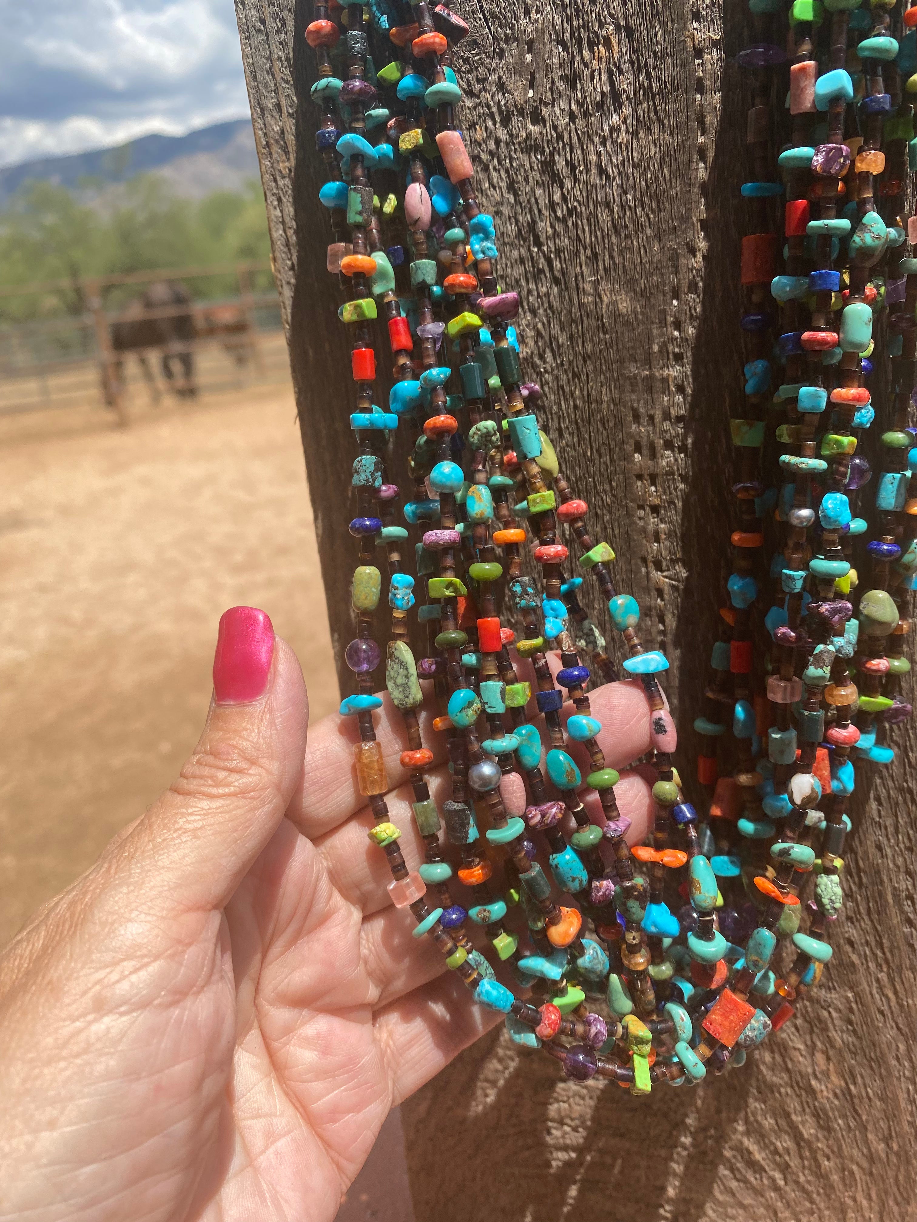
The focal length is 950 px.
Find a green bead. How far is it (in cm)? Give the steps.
Pixel: (402, 676)
Edges: (395, 640), (407, 709)
Size in pixels = √((407 − 395)² + (709 − 640)²) = 70 px
Real size ≈ 1.2 cm
Distance = focal length × real size ÷ size in pixels = 950 × 1.2 ÷ 70 = 16.3 cm
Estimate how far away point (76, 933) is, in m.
0.14
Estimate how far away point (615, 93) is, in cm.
16.1
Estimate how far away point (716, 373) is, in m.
0.17
